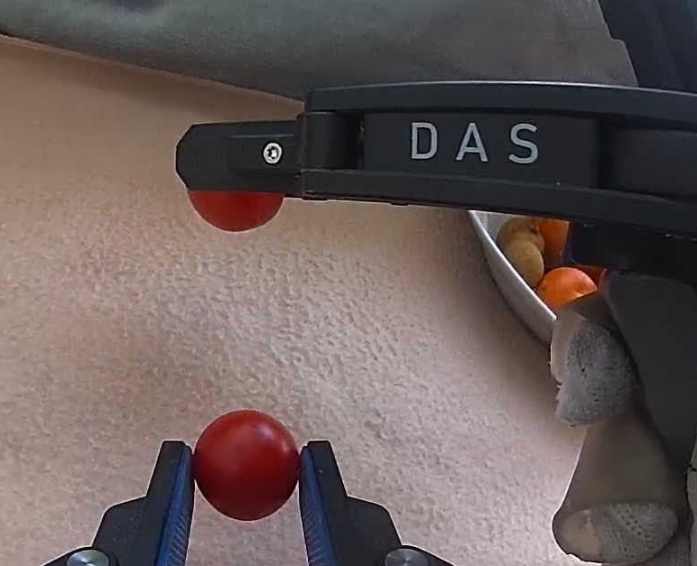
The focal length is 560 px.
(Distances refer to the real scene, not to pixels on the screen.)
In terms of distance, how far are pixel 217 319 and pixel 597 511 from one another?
0.14m

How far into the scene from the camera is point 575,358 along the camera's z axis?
10.9 centimetres

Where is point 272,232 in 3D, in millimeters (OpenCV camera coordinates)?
(-33, -22, 238)

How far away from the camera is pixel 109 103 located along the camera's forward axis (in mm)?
250

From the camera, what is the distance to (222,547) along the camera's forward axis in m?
0.13

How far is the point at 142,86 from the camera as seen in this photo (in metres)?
0.27

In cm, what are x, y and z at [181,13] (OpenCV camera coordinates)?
(-8.1, -14.1, 25.4)

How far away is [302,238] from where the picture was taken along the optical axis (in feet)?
0.80

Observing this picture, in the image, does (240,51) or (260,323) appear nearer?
(260,323)

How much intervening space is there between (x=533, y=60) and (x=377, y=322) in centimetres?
20.4

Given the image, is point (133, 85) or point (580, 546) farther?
point (133, 85)

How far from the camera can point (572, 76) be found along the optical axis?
330mm

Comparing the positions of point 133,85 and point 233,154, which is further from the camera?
point 133,85

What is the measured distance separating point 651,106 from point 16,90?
266mm

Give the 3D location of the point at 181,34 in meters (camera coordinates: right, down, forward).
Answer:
(-0.081, -0.130, 0.256)

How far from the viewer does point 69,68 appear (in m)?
0.26

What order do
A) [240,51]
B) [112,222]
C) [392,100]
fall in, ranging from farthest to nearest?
[240,51]
[112,222]
[392,100]

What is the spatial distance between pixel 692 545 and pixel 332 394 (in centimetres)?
13.0

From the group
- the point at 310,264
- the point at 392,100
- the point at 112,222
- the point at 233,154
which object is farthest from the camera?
the point at 310,264

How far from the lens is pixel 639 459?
101 millimetres

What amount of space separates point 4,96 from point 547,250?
0.994ft

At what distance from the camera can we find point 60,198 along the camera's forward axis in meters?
0.19

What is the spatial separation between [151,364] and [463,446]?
11.9cm
